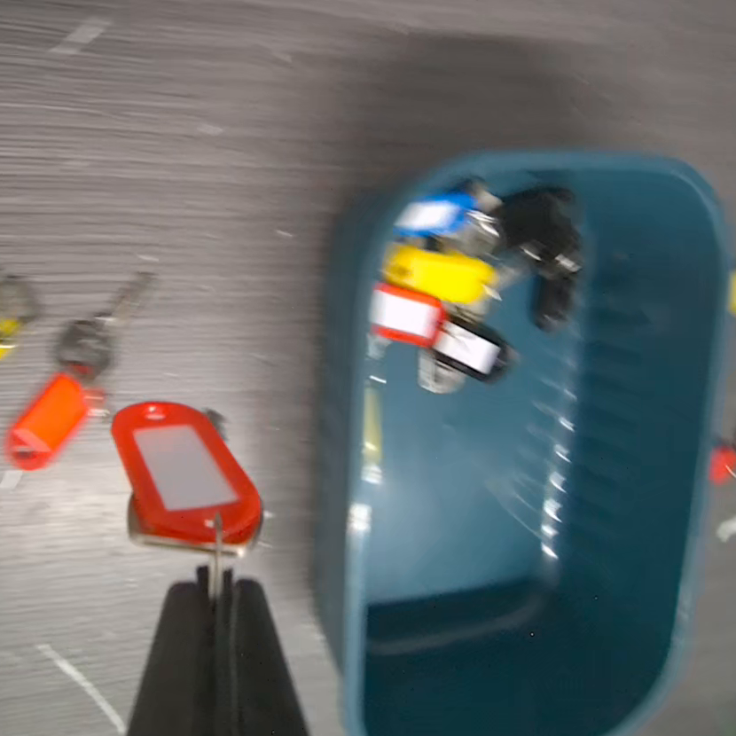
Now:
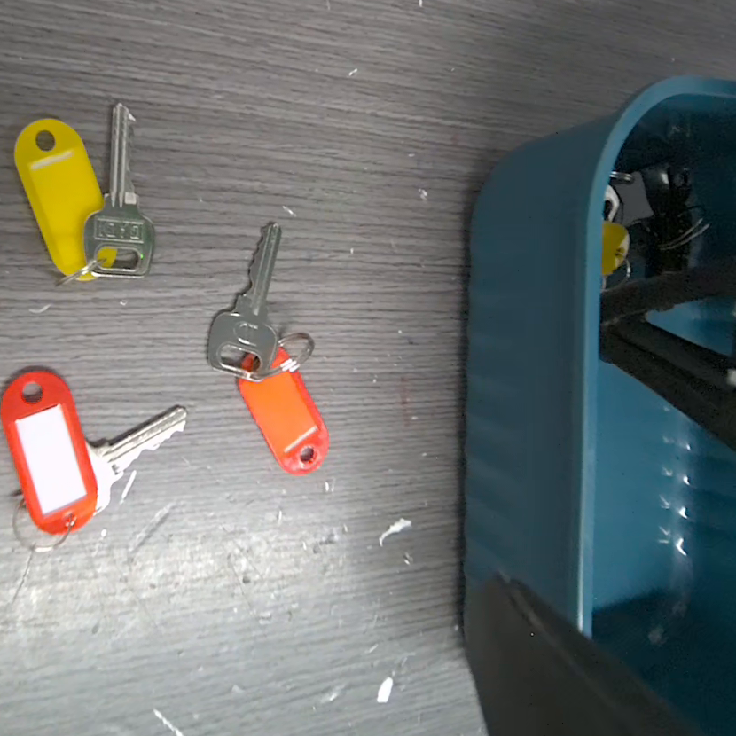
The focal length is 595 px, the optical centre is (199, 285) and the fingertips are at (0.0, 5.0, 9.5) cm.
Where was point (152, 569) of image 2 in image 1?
[35, 542]
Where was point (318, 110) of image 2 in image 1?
[176, 167]
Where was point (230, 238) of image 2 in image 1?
[93, 283]
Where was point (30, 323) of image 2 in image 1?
out of view
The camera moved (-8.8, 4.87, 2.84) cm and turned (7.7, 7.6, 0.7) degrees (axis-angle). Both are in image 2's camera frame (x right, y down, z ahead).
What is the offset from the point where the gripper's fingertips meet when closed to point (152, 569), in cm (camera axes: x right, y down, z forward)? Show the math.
In image 1: (35, 542)
Lens distortion: small
Without the rotation = (35, 542) rotated by (-7.7, -7.6, -0.7) degrees = (-66, 662)
Parallax in x = -66 - 152 = -218 px
Pixels from centre = -66 - 199 = -265 px
Depth = (focal length * move right - pixels from centre * move ahead) / parallax = (595 * (-8.8) - (-265) * 2.84) / (-218) = (-5236 - (-752.6)) / (-218) = -4483.4 / (-218) = 20.6 cm
Right of the camera: about -1.6 cm
Down from the camera: about 9.2 cm
From the fingertips = (right, down, depth) - fingertips = (-1.6, 9.2, 20.6) - (0.0, 5.0, 9.5) = (-1.6, 4.2, 11.1) cm
Between the fingers? no
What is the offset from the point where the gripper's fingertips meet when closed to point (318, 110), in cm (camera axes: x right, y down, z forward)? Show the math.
In image 1: (176, 167)
Lens distortion: small
Without the rotation = (176, 167) rotated by (-7.7, -7.6, -0.7) degrees = (96, 248)
Parallax in x = 96 - 318 = -222 px
Pixels from centre = 96 - 199 = -103 px
Depth = (focal length * move right - pixels from centre * move ahead) / parallax = (595 * (-8.8) - (-103) * 2.84) / (-222) = (-5236 - (-292.52)) / (-222) = -4943.48 / (-222) = 22.3 cm
Right of the camera: about 4.5 cm
Down from the camera: about -6.1 cm
From the fingertips = (right, down, depth) - fingertips = (4.5, -6.1, 22.3) - (0.0, 5.0, 9.5) = (4.5, -11.1, 12.8) cm
Between the fingers? no
